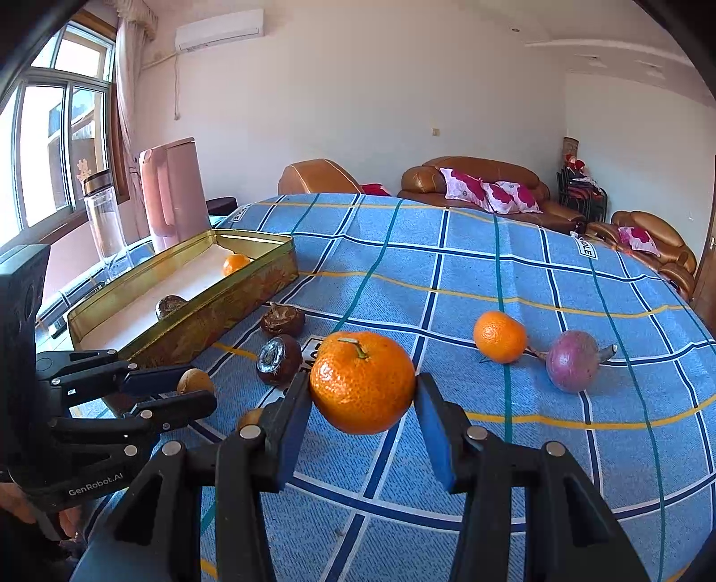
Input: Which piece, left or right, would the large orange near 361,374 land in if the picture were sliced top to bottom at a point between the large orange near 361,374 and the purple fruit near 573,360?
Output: left
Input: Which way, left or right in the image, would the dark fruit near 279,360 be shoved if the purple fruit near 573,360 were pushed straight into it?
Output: left
